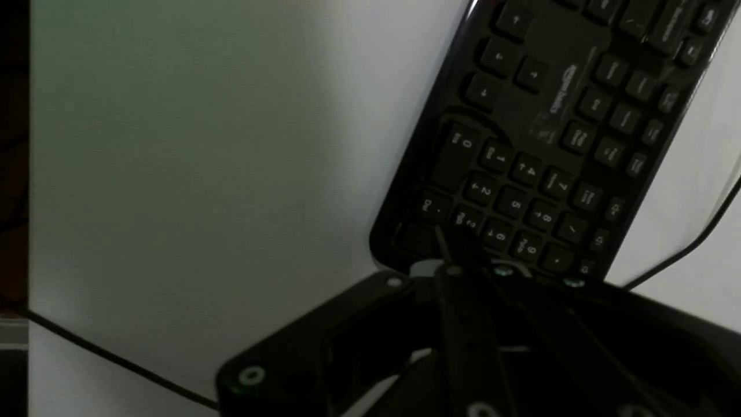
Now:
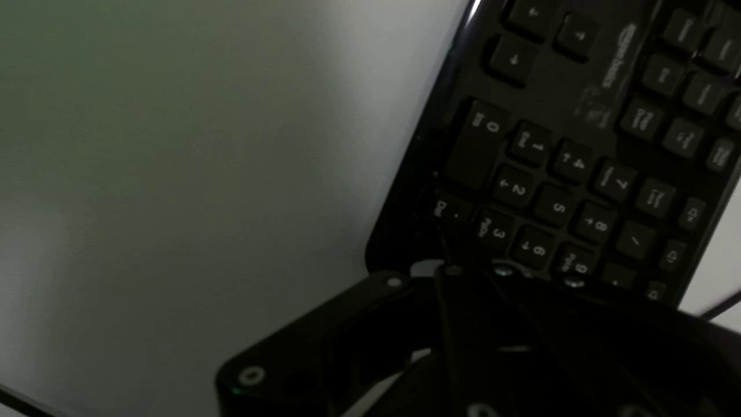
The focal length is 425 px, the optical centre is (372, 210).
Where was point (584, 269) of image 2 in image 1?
[534, 250]
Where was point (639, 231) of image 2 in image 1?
[575, 222]
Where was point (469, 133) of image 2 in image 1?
[449, 148]
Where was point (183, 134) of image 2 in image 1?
[229, 148]
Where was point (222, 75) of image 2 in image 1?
[259, 101]
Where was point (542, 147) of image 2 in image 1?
[503, 159]
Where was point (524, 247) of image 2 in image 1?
[490, 234]
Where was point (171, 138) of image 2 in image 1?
[220, 151]
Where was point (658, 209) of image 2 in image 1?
[589, 205]
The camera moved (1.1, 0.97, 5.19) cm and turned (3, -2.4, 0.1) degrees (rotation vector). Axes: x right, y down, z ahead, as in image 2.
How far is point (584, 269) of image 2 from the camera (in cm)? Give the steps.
In image 1: (534, 250)
Lens distortion: small
Corrected for the turn = (534, 250) rotated by (-3, 2.4, -0.1) degrees = (556, 273)
Shift in x = 556 - 584 = -28 px
Pixels from centre = 556 - 372 = 184 px
Depth = (focal length · move right - pixels from centre · move ahead) / shift = (425 · 1.1 - 184 · 5.19) / (-28) = (467.5 - 954.96) / (-28) = -487.46 / (-28) = 17.4 cm
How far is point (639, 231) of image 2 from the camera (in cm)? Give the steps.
In image 1: (575, 222)
Lens distortion: small
Corrected for the turn = (575, 222) rotated by (-3, 2.4, -0.1) degrees = (598, 244)
Shift in x = 598 - 639 = -41 px
Pixels from centre = 598 - 372 = 226 px
Depth = (focal length · move right - pixels from centre · move ahead) / shift = (425 · 1.1 - 226 · 5.19) / (-41) = (467.5 - 1172.94) / (-41) = -705.44 / (-41) = 17.2 cm
